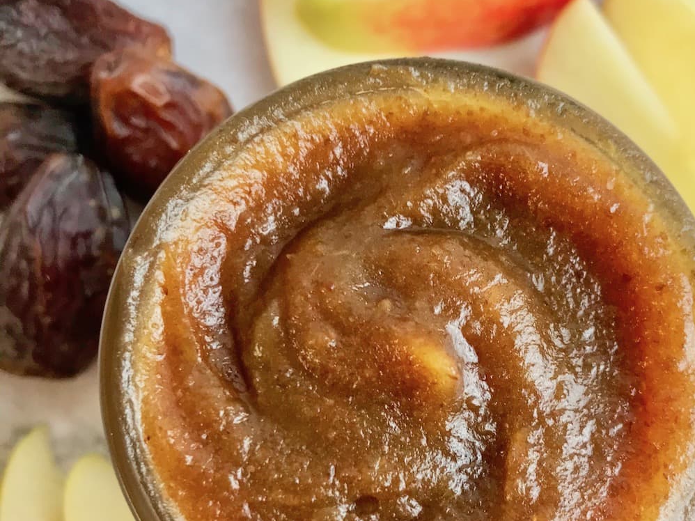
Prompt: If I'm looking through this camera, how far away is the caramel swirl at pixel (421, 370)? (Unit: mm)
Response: The depth is 195 millimetres.

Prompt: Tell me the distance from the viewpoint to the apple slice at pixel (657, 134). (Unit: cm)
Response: The camera is 25 centimetres from the apple slice at pixel (657, 134).

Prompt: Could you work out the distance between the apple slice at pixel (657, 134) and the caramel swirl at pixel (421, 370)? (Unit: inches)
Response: Somewhere around 3 inches.

